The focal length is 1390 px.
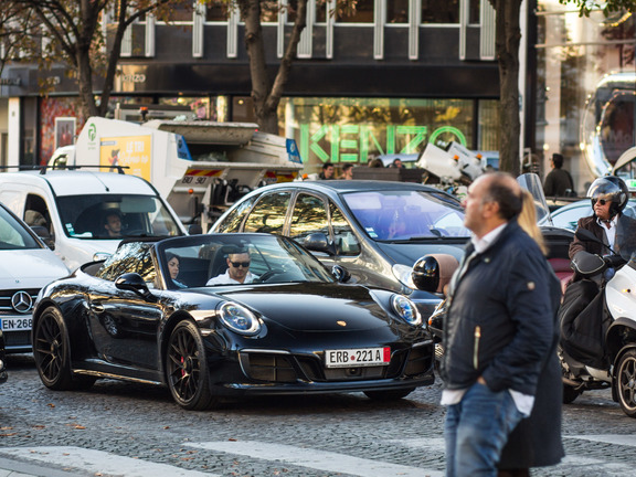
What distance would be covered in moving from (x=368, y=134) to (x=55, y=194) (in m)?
27.6

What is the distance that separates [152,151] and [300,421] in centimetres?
1518

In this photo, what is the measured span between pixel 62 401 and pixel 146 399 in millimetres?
631

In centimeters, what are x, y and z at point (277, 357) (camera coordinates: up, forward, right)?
(-79, 928, -27)

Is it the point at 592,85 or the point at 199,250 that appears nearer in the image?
the point at 199,250

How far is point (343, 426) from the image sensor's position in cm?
894

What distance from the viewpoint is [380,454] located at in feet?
25.5

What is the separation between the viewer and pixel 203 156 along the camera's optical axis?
24727 mm

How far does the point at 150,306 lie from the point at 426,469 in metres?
3.47

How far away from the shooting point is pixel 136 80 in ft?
143

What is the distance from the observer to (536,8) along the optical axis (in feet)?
118

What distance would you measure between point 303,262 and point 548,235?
254 centimetres

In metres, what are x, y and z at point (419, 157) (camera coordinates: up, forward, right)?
(1.76, 30.07, 2.19)

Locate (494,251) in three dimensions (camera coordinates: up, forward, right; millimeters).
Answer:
(-45, 4884, 620)

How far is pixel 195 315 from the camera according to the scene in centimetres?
956

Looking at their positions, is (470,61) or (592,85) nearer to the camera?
(592,85)

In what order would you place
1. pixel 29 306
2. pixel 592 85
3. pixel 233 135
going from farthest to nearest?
pixel 592 85 → pixel 233 135 → pixel 29 306

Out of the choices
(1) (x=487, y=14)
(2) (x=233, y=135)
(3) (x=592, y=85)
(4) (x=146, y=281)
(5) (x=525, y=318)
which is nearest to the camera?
(5) (x=525, y=318)

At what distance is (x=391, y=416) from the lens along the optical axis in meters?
9.48

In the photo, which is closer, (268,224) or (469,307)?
(469,307)

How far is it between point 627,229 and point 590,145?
25525 millimetres

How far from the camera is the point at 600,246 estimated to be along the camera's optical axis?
31.9 feet

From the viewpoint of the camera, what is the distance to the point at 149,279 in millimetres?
10450
